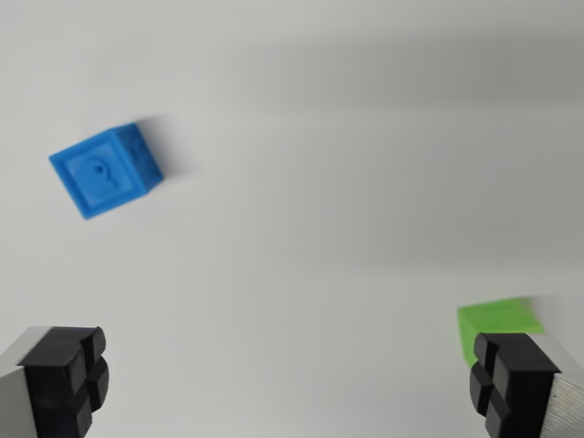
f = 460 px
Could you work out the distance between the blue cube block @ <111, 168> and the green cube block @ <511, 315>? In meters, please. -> Around 0.35 meters, point to point.
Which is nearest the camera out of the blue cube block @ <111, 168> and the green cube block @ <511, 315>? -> Pretty sure it's the blue cube block.
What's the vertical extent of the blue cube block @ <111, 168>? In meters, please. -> It's 0.05 meters tall.
